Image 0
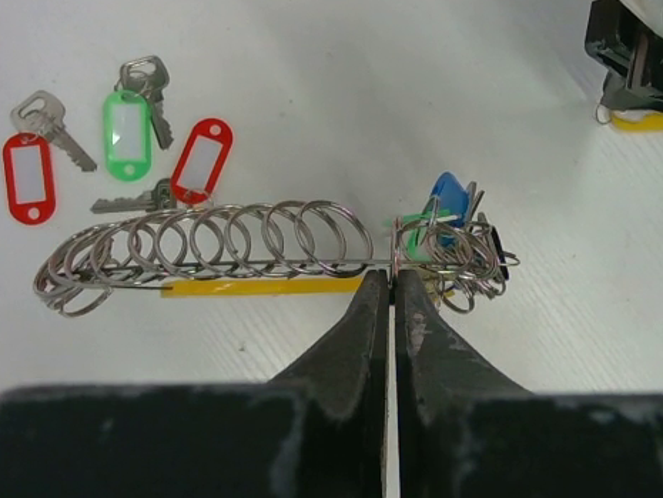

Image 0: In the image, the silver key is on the left.
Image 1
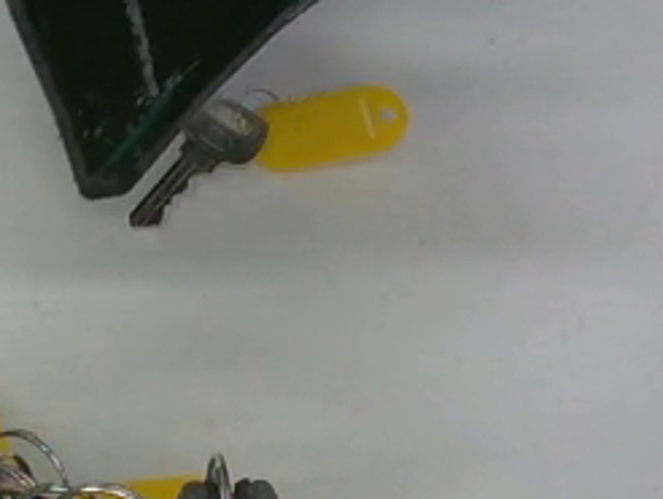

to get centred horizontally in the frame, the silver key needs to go right.
